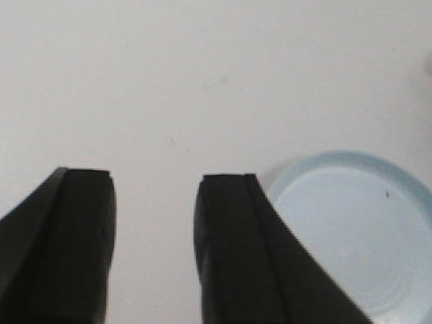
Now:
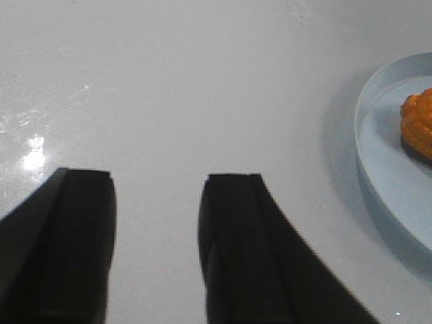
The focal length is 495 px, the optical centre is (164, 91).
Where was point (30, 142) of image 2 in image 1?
out of view
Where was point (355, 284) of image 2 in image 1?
out of view
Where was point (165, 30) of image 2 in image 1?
hidden
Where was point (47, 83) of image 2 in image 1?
out of view
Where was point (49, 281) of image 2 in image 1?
on the gripper
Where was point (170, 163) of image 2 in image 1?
out of view
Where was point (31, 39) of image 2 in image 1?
out of view
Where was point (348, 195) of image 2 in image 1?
out of view
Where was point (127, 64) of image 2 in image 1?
hidden
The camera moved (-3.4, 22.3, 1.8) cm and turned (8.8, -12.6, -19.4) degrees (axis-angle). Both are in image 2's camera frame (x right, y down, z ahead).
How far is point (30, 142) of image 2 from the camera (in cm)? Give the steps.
In image 1: out of view, so can't triangulate
Depth ≈ 35.4 cm
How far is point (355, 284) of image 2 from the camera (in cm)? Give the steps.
In image 1: out of view, so can't triangulate
Depth ≈ 30.8 cm
